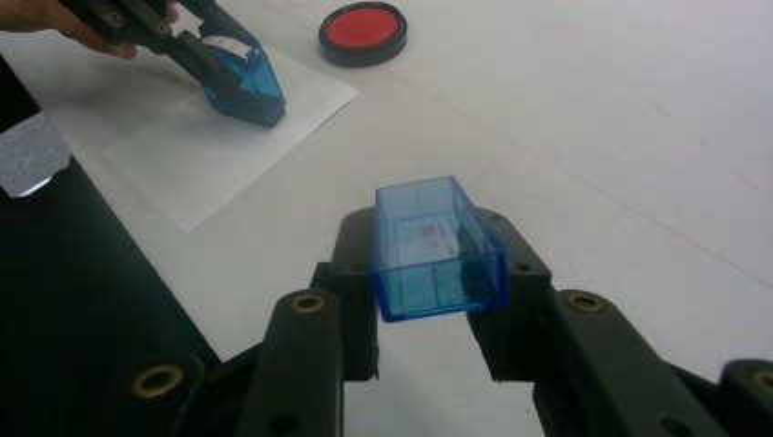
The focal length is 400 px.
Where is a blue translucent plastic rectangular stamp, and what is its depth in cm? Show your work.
Location: (438, 268)
Edges: (373, 255), (496, 238)
Span in the image = √((496 - 373)² + (255 - 238)²) = 124 px
Physical span ≈ 2.5 cm
Depth = focal length · physical span / span in the image = 400 · 2.5 / 124 = 8.1 cm
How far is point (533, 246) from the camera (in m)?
0.203
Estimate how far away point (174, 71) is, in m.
0.314
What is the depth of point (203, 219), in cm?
23.1
